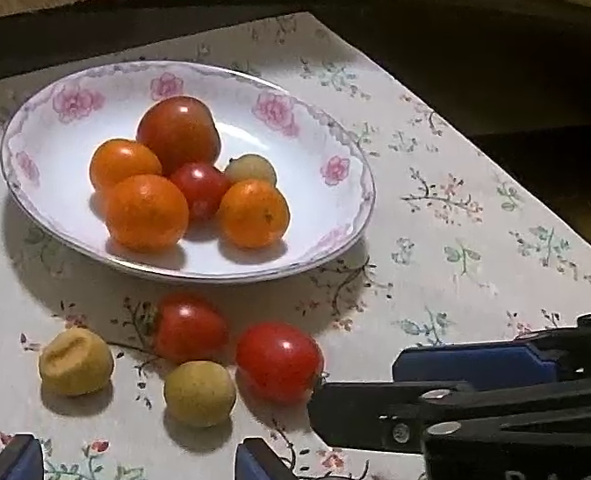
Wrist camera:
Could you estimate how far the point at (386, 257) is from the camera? Estimated at 34.3 cm.
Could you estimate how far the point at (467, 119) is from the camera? Estimated at 70.8 cm.
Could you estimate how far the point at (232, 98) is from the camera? Estimated at 38.3 cm.
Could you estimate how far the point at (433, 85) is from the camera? Estimated at 63.4 cm.
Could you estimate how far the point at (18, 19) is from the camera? Estimated at 35.3 cm.
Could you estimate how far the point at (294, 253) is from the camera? Estimated at 30.8 cm.
